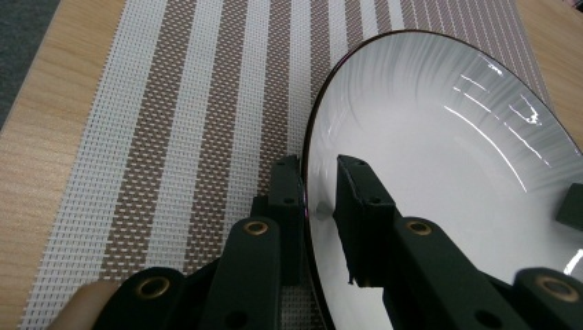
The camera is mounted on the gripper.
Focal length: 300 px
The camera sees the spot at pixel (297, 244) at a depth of 3.0 in.
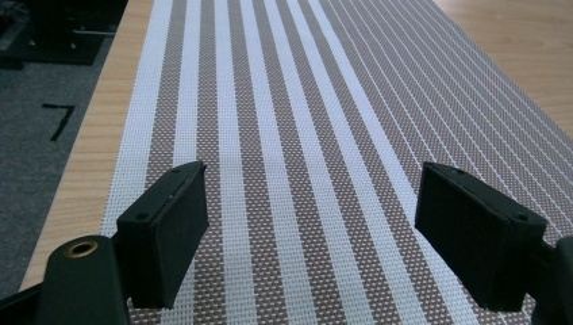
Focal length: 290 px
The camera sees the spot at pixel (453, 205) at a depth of 3.2 in.
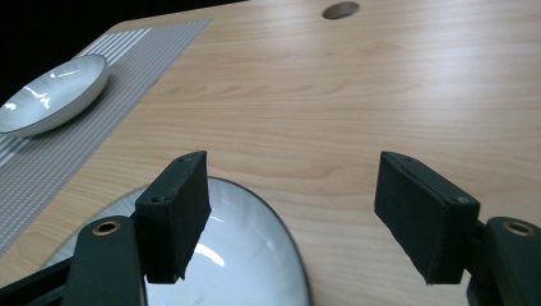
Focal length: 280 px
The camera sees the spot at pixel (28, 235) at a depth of 10.4 in.
